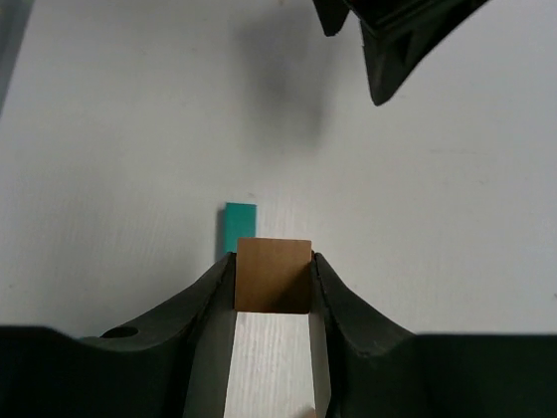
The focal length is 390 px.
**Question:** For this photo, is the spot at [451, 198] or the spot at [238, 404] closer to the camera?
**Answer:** That's the spot at [238, 404].

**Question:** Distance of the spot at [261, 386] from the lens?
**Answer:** The spot at [261, 386] sits about 30.7cm away.

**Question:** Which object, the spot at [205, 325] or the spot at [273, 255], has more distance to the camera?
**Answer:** The spot at [273, 255], I'd say.

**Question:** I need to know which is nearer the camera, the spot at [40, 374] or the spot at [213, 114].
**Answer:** That's the spot at [40, 374].

